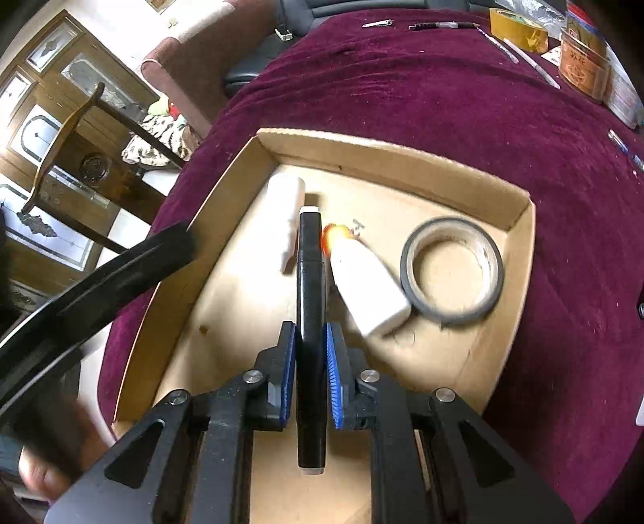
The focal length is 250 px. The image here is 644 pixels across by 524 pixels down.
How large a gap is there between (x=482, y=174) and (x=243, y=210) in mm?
171

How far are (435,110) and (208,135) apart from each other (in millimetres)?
262

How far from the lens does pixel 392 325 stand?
11.1 cm

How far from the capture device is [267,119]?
0.765ft

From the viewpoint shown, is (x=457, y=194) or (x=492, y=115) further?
(x=492, y=115)

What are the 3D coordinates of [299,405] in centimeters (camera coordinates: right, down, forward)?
(-0.4, 6.5, 10.2)

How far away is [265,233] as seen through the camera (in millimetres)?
180

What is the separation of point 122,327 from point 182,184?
17.9 cm

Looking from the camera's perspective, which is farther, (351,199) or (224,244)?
(224,244)

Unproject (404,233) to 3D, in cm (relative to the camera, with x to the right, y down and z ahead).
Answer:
(5.6, -1.8, 13.9)

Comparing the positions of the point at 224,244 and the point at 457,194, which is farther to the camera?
the point at 224,244

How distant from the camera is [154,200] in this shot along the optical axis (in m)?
0.68

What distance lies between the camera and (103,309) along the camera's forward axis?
0.212 feet

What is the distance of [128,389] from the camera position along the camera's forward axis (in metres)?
0.15

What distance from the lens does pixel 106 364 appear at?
0.686ft

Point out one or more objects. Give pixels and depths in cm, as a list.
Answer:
- orange cap (337, 235): 13.7 cm
- long black marker (310, 281): 12.4 cm
- cardboard box (394, 159): 12.4 cm

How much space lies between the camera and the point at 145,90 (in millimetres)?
1848

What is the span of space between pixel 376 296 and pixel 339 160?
95 mm
